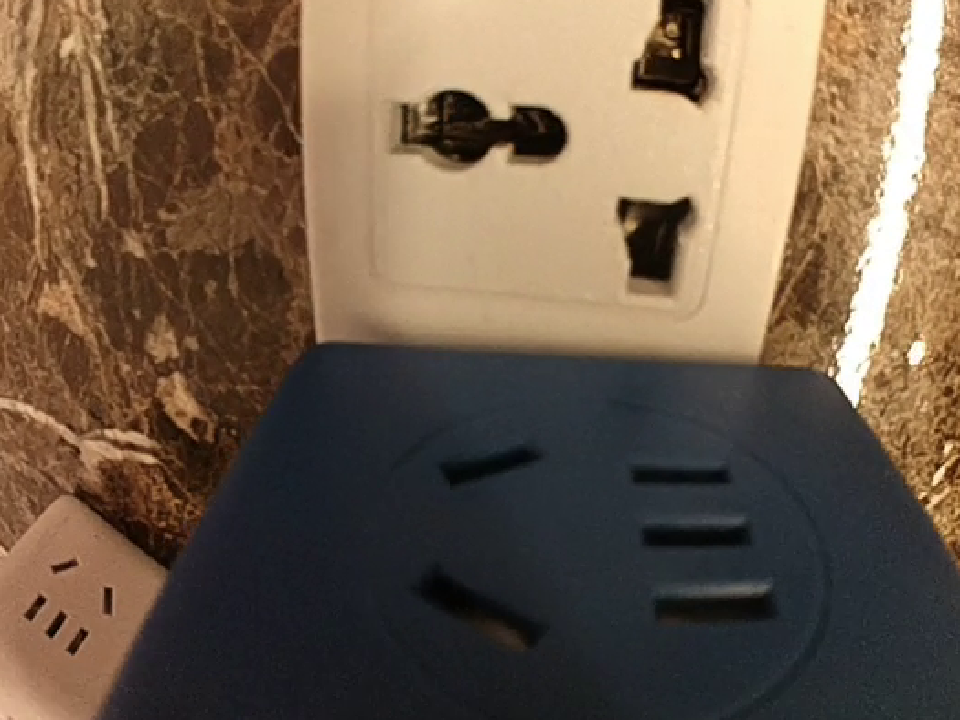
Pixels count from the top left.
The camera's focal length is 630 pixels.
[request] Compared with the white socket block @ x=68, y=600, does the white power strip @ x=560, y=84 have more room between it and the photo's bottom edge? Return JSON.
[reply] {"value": "yes"}
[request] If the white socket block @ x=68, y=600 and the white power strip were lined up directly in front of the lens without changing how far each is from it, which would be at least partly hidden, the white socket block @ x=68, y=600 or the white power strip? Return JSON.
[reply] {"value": "the white socket block"}
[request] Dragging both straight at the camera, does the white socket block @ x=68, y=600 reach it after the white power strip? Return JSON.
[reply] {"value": "yes"}
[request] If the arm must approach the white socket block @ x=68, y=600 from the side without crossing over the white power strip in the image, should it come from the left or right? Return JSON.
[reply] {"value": "left"}
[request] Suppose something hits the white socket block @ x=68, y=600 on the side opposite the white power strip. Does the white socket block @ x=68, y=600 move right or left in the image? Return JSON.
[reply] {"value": "right"}
